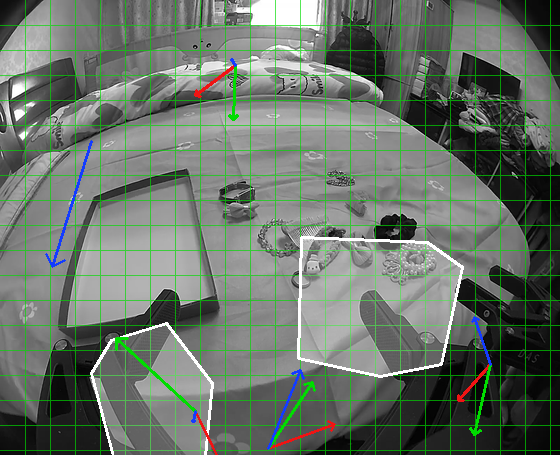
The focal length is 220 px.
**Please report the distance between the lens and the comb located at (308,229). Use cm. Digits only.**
30.6

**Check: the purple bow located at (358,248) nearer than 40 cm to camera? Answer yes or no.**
Yes

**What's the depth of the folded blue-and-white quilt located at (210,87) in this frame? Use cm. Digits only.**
74.8

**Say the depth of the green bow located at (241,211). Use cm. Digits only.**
31.2

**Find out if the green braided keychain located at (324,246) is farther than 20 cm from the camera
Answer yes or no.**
Yes

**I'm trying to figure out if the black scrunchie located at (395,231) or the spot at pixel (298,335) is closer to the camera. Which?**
spot at pixel (298,335)

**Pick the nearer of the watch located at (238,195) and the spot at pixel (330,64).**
watch located at (238,195)

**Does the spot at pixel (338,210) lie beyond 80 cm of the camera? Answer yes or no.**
No

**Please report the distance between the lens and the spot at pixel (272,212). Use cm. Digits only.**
33.8

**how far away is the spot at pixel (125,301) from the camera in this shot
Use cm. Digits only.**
20.8

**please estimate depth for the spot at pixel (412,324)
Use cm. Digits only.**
19.4

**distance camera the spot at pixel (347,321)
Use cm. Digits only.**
20.4

